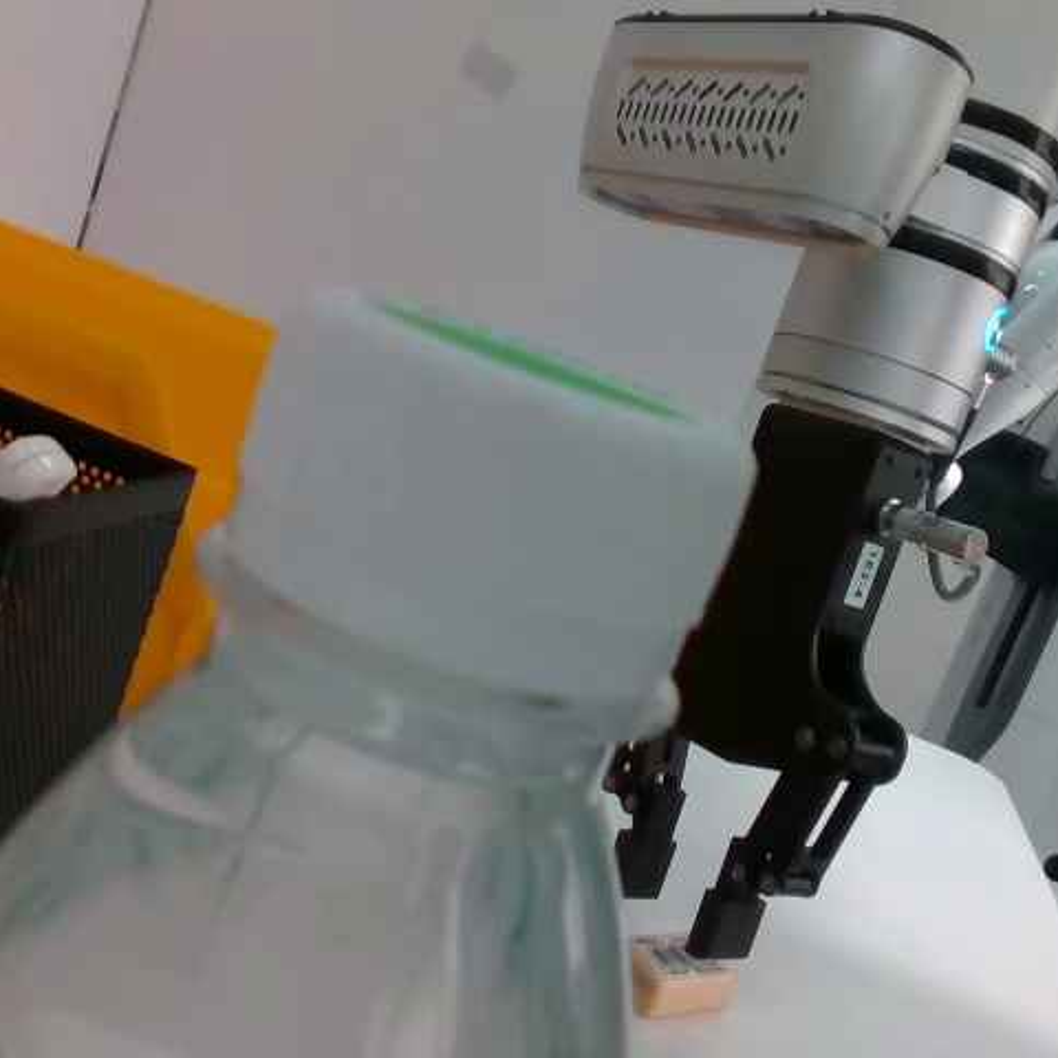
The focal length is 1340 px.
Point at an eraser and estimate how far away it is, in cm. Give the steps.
Pixel: (679, 977)
Endpoints: (683, 935), (683, 1015)
Size in pixels = 1015 - 935 = 80 px
Physical size ≈ 2.3 cm
Distance = focal length · physical size / size in pixels = 1340 · 2.3 / 80 = 38.5 cm
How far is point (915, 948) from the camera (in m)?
0.469
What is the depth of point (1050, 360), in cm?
182.9
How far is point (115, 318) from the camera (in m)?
0.491
